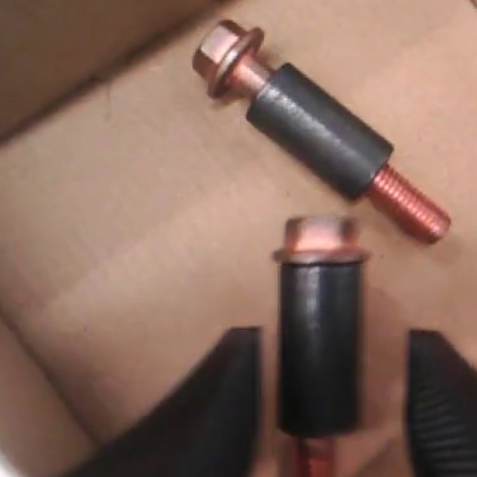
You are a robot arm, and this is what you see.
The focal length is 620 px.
The black cylindrical sleeve at (292, 111) has a width of 0.6 inches.
From the viewpoint of this photo, the cardboard box is 5.5 inches away.
Relative to the camera, the black cylindrical sleeve at (292, 111) sits at a depth of 5.4 inches.
Along its longest axis, the black cylindrical sleeve at (292, 111) measures 1.2 inches.
